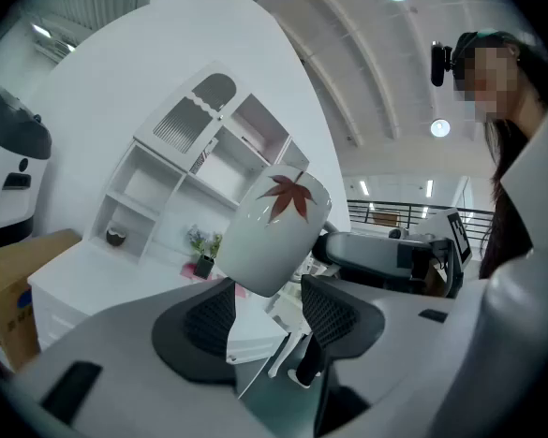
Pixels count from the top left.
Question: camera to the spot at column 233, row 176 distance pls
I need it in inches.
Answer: About 37.5 in.

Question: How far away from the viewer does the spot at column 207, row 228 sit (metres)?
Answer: About 0.886 m.

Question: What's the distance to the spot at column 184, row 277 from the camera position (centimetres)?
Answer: About 68.1 cm.

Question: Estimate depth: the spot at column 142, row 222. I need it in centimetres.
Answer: About 62.6 cm.

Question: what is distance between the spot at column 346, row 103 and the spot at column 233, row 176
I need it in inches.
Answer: About 196.2 in.

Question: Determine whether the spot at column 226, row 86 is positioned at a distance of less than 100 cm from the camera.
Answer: Yes.

